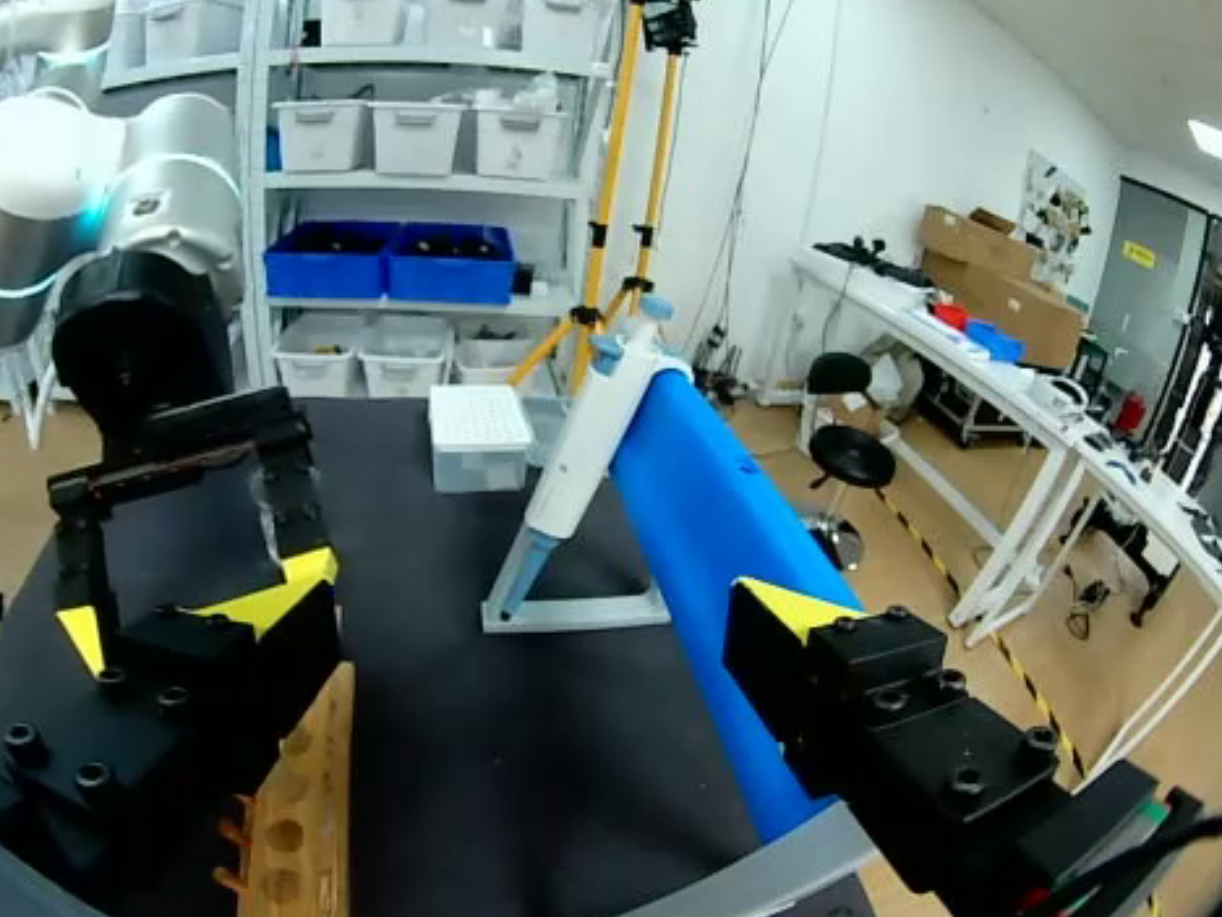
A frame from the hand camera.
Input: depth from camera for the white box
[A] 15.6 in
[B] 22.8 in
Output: B
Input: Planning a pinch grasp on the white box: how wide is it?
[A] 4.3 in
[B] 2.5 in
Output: A
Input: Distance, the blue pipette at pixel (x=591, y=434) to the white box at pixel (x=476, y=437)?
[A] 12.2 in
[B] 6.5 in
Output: A
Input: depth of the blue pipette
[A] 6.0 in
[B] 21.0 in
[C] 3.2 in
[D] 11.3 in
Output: D
